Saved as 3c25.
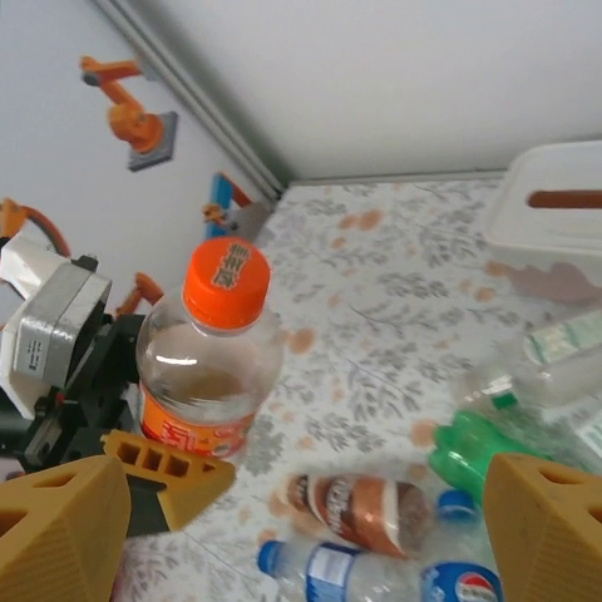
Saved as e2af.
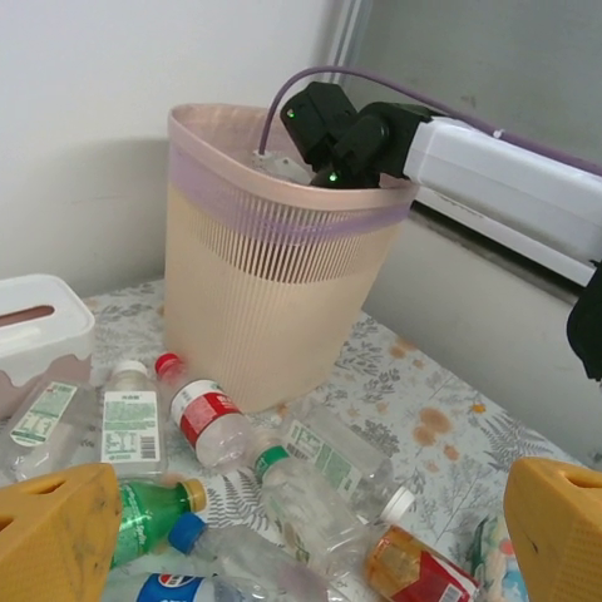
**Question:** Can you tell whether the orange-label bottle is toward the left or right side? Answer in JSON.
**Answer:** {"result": "right"}

